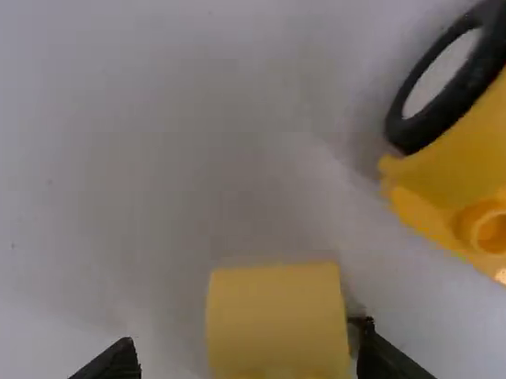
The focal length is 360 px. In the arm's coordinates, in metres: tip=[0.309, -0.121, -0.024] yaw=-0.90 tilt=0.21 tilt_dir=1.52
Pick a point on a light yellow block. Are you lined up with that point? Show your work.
Light yellow block: pixel (276, 317)
Spot straight below the gripper: (247, 353)
Gap right in the picture ≈ 0.008 m
Gap up in the picture ≈ 0.022 m
Picture right, in the arm's axes = (cos(yaw), sin(yaw)) = (cos(-0.90), sin(-0.90)) = (0.622, -0.783)
Picture up, in the arm's axes = (-sin(yaw), cos(yaw)) = (0.783, 0.622)
Move = gap right × picture right + gap up × picture up = 0.008 × (0.622, -0.783) + 0.022 × (0.783, 0.622) = (0.022, 0.007) m
Target = tip + move = (0.309, -0.121) + (0.022, 0.007) = (0.331, -0.114) m
Distance to move = √(0.022² + 0.007²) = 0.023 m
Lined up (within 0.02 m)? 0.023 ≥ 0.02, so no
